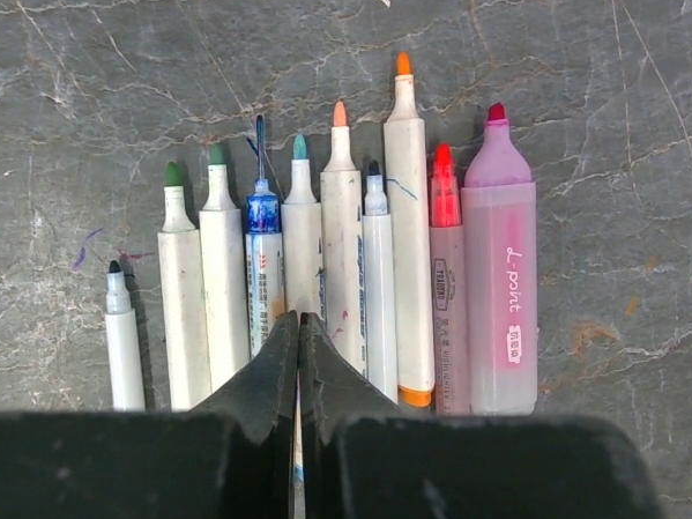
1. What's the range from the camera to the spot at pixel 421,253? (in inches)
That's 6.3 in.
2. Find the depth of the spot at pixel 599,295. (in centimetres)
About 18.6 cm.
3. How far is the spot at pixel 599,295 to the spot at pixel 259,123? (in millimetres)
Around 133 mm, point to point.
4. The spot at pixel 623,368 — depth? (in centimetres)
The camera is 19.3 cm from the spot at pixel 623,368.
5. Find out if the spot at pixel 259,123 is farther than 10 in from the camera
No
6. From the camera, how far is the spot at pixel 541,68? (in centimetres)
16.9 cm.
